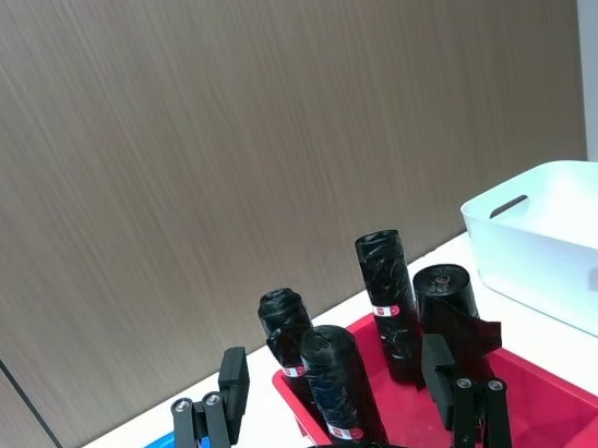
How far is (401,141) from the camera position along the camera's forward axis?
63.9cm

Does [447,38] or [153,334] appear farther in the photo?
[447,38]

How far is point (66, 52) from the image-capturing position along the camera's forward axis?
1.464ft

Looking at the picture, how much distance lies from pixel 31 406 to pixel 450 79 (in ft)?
2.314

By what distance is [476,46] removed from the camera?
2.165 ft

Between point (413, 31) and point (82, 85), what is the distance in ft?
1.454

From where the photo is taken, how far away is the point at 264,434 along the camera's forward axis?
0.462 m

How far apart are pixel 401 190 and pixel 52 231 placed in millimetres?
466

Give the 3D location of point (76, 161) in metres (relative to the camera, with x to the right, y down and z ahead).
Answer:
(-0.239, -0.067, 0.470)

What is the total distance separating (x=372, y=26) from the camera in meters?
0.582

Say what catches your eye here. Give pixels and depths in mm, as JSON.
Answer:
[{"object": "white box", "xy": [557, 242], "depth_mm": 416}]

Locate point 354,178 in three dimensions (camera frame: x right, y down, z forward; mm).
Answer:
(80, -66, 619)

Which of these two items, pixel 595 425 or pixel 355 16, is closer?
pixel 595 425

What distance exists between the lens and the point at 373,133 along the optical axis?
24.28 inches

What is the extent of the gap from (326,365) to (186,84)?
1.200 feet

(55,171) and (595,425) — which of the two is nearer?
(595,425)

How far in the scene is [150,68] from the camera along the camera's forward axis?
18.95 inches

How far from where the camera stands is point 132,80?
0.477 metres
